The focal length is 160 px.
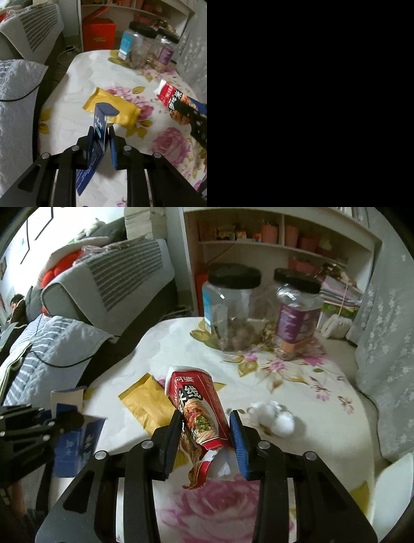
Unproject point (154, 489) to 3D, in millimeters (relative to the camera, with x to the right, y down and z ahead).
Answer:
(-74, 159, 171)

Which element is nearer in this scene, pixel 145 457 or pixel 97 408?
pixel 145 457

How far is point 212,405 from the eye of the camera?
11.9 centimetres

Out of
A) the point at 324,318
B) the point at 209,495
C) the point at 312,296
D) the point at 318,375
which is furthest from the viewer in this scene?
the point at 324,318

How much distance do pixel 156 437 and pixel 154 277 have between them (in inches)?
32.90

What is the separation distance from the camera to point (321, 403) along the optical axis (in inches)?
8.90

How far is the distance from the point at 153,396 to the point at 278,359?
0.247m

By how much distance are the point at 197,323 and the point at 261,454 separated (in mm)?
364

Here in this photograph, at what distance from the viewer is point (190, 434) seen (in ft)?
0.348

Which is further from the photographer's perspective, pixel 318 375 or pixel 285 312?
pixel 318 375

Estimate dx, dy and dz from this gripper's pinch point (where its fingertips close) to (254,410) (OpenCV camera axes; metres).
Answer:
(0.068, 0.013, 0.093)

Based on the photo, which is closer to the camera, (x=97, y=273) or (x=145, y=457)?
(x=145, y=457)

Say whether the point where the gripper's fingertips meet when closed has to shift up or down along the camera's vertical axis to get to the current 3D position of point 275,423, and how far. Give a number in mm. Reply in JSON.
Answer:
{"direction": "down", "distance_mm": 28}

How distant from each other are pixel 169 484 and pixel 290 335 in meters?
0.310

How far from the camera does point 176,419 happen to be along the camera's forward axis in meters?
0.105

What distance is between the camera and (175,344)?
350mm

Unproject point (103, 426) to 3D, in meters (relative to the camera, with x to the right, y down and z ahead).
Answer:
(-0.189, 0.093, 0.237)

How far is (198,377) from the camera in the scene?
139 millimetres

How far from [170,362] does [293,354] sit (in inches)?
9.87

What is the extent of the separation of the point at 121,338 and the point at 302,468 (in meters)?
0.626

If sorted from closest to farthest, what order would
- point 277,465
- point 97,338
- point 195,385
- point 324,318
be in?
point 277,465 → point 195,385 → point 97,338 → point 324,318

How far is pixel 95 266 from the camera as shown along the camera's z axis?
0.326 metres

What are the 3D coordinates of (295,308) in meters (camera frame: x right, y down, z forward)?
(0.146, -0.111, 0.220)

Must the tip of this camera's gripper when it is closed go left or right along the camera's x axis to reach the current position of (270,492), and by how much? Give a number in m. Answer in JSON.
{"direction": "right", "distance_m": 0.023}

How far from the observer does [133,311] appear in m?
0.578

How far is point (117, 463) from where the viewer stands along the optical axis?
0.063 m

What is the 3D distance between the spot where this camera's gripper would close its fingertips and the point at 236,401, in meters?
0.129
